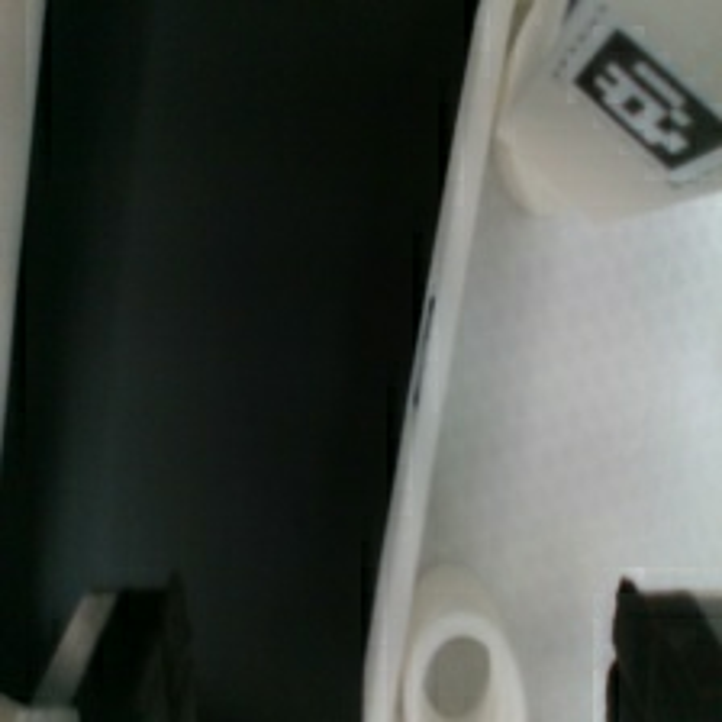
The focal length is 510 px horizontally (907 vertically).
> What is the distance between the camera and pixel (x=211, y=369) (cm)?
Approx. 17.2 cm.
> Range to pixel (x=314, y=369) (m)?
Approx. 0.170 m.
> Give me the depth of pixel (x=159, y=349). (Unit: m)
Approx. 0.172 m.
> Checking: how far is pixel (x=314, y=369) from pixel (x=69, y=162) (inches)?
Approx. 3.5 in.
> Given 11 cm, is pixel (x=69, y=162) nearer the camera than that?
No.
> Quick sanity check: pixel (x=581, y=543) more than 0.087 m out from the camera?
Yes.
